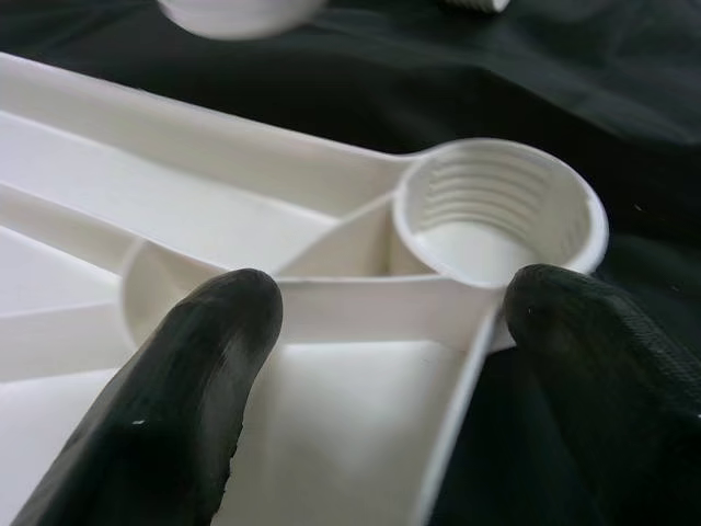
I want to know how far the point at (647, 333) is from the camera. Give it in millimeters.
around 65 millimeters

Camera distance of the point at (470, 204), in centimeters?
around 14.6 centimeters

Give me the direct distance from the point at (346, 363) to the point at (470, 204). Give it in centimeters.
around 6.5 centimeters

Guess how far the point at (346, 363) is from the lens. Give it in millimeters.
around 130 millimeters

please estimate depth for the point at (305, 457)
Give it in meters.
around 0.115 meters

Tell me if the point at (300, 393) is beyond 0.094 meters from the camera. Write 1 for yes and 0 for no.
1

